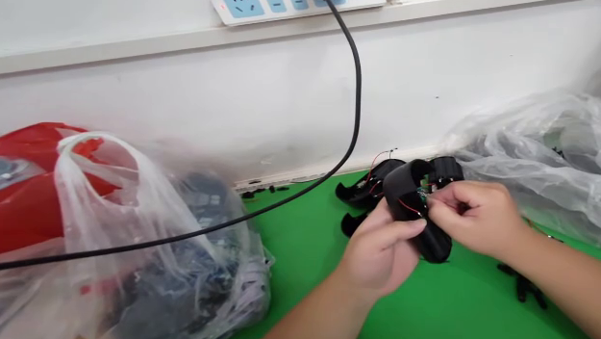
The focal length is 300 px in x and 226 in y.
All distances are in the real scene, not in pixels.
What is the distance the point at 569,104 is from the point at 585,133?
6.8cm

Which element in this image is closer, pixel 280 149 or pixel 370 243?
pixel 370 243

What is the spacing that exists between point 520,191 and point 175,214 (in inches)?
16.23

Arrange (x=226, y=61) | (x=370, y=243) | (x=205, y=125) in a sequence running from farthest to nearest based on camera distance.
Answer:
1. (x=205, y=125)
2. (x=226, y=61)
3. (x=370, y=243)

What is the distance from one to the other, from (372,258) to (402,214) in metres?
0.056

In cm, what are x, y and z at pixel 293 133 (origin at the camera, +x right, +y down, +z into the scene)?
(-1.1, -7.7, 52.5)

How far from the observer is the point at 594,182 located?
0.763 feet

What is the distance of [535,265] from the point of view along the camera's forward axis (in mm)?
246

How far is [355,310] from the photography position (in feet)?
1.038

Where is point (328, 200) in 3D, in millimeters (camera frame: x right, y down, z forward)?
(48, 65, 540)

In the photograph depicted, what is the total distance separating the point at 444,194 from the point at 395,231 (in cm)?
6.9

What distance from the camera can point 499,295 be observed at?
322 mm

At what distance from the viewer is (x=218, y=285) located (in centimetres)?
38.9

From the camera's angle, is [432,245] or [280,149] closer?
[432,245]

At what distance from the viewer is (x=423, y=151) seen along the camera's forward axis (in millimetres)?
541

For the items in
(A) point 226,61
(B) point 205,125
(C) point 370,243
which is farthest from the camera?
(B) point 205,125

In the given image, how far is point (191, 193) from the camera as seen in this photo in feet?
1.653

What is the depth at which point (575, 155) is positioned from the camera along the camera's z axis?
0.364 m

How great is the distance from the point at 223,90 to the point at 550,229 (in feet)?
1.638

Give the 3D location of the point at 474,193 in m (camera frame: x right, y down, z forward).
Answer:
(0.162, 0.037, 0.272)

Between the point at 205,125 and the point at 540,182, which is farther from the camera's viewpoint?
the point at 205,125

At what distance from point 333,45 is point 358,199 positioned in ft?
1.012

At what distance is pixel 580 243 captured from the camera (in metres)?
0.310
